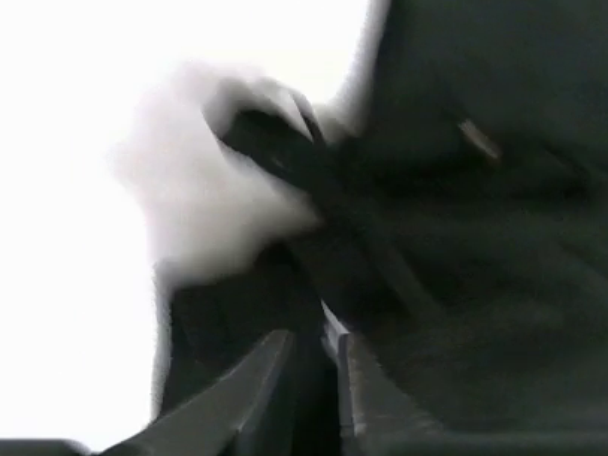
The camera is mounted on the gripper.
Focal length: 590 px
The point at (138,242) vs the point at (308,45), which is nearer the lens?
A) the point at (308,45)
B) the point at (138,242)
A)
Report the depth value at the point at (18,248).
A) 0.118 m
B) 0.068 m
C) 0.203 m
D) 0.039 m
C)
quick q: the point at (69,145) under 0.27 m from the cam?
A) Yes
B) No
A)
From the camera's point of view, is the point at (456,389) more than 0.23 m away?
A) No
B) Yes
A)
